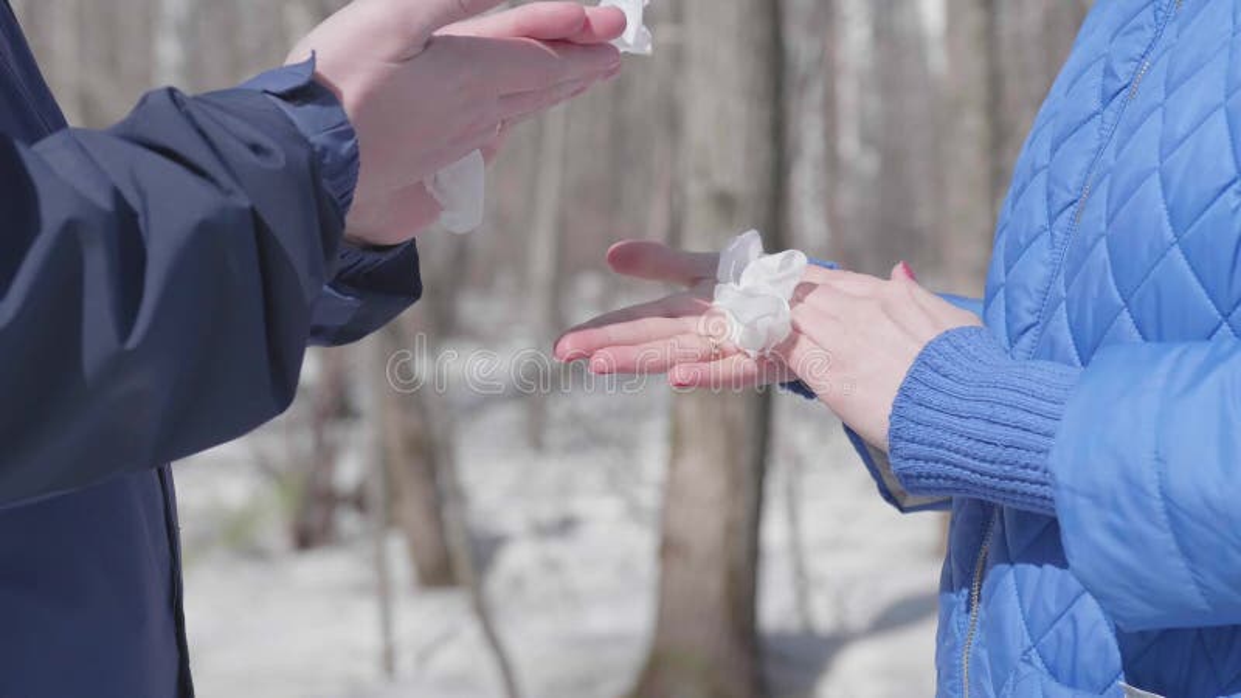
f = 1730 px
[INFO] more distant: the spot at (109, 169) or the knit ribbed cuff at pixel (978, 422): the knit ribbed cuff at pixel (978, 422)
[INFO] distance between the knit ribbed cuff at pixel (978, 422) and the white wet wipe at pixel (757, 292): 13.5 centimeters
[INFO] camera depth of the spot at (103, 504): 69.0 centimeters
[INFO] sensor-to-white wet wipe at pixel (757, 292) distance: 79.6 centimeters
